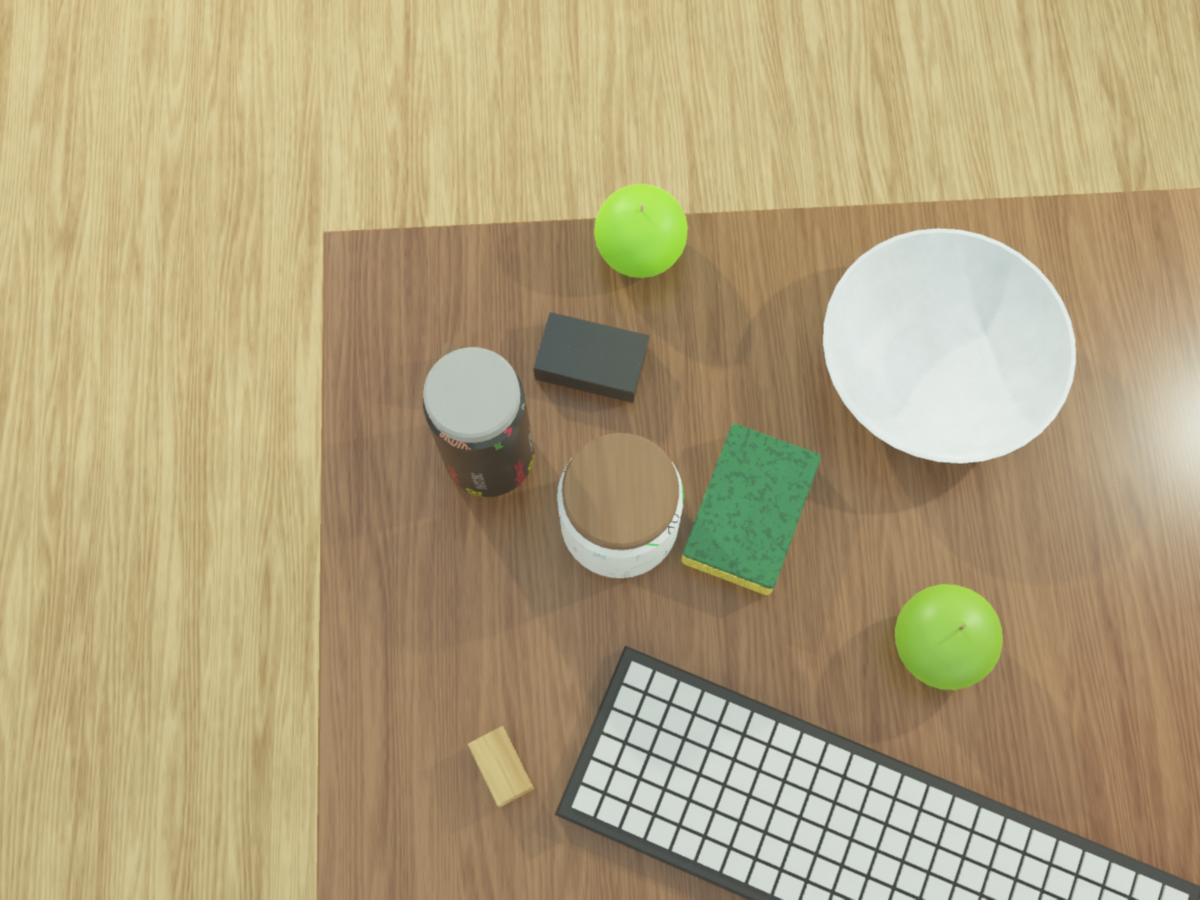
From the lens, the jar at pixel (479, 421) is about 89.1 cm away.
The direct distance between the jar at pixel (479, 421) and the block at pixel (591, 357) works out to 17.0 cm.
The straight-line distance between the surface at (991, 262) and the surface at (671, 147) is 95.0 cm.
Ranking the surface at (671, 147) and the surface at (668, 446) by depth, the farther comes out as the surface at (671, 147).
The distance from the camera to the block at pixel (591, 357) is 103.5 cm.
